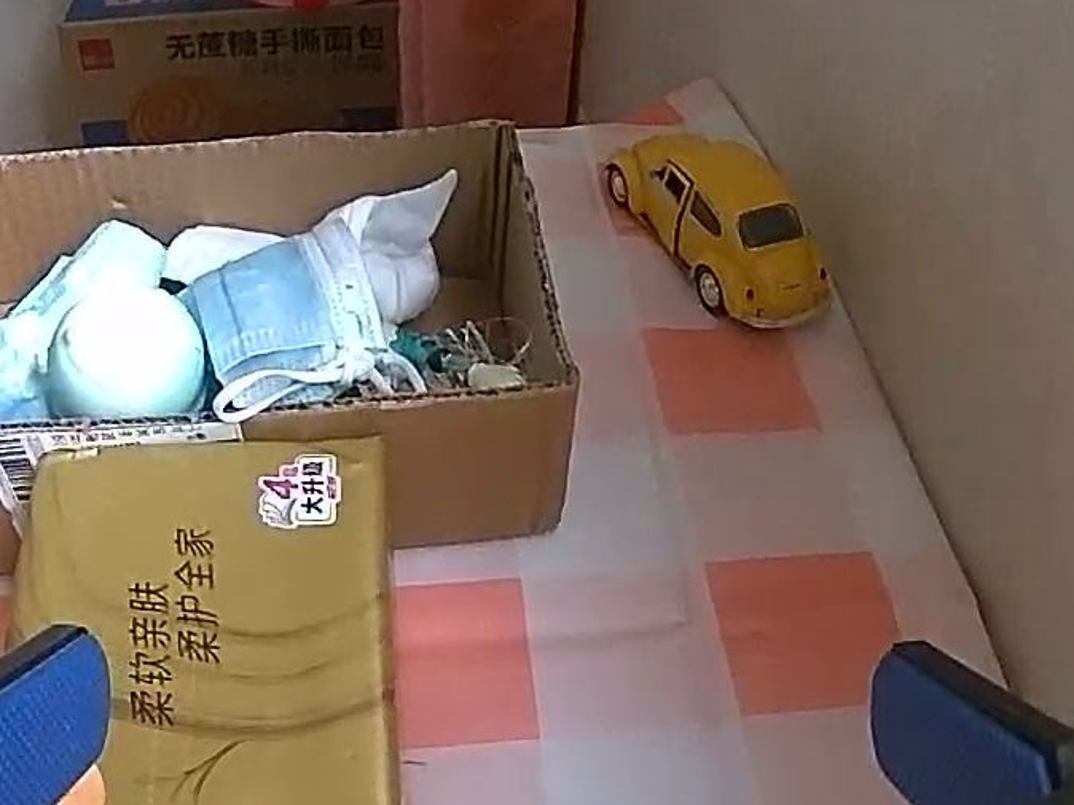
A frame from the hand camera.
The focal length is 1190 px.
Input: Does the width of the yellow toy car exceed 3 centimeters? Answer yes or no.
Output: yes
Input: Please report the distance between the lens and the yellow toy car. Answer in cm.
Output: about 44.0 centimeters
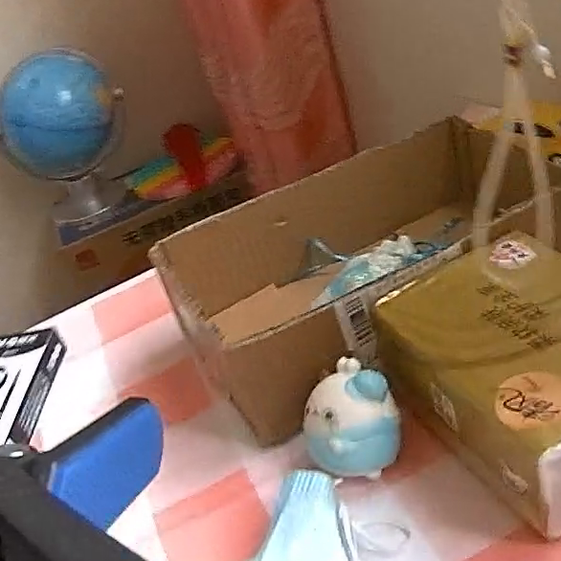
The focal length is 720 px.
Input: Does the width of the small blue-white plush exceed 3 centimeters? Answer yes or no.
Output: yes
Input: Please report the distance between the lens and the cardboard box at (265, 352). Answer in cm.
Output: about 33.2 centimeters
